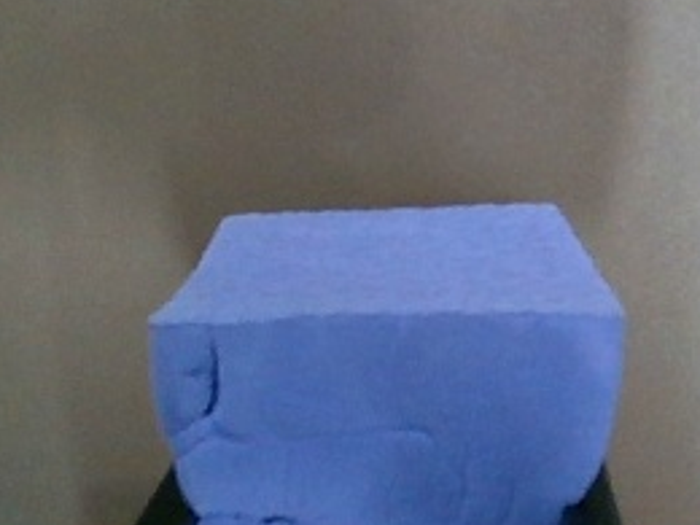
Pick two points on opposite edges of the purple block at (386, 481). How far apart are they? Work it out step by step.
Real size ≈ 5.3 cm
Edges: (184, 492), (595, 470)
Size in pixels = sqrt((595 - 184)^2 + (492 - 470)^2) = 412 px
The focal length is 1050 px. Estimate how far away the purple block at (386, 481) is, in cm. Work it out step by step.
Distance = focal length * real size / size in pixels = 1050 * 5.3 / 412 = 13.5 cm
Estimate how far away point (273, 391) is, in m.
0.129
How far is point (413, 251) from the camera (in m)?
0.153
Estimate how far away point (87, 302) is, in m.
0.211
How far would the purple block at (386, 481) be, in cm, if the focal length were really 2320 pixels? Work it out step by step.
Distance = focal length * real size / size in pixels = 2320 * 5.3 / 412 = 29.8 cm
